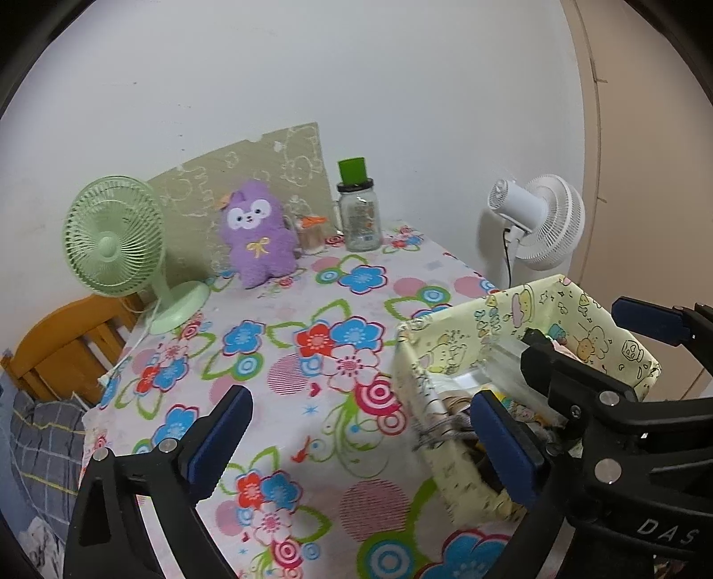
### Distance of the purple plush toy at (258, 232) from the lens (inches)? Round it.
Somewhere near 19 inches.

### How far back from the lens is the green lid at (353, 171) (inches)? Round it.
18 inches or so.

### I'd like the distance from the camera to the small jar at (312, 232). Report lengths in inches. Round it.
The small jar at (312, 232) sits about 22 inches away.

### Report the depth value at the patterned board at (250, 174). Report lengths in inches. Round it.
Close to 20 inches.

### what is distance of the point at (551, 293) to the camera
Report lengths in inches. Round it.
9 inches from the camera.

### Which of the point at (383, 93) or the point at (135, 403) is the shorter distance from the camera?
The point at (135, 403) is closer.

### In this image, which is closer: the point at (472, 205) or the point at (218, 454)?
The point at (218, 454), I think.

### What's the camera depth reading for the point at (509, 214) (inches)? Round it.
It's 24 inches away.

